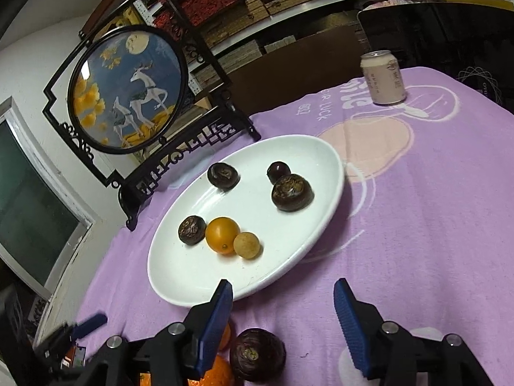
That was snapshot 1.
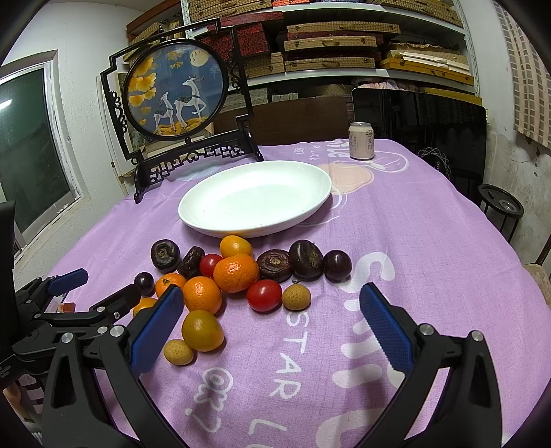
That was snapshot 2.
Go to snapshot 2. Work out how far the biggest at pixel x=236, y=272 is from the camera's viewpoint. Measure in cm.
19.0 cm
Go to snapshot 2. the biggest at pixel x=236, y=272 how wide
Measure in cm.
4.5 cm
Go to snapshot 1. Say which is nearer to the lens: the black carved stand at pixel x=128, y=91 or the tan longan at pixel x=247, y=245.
The tan longan
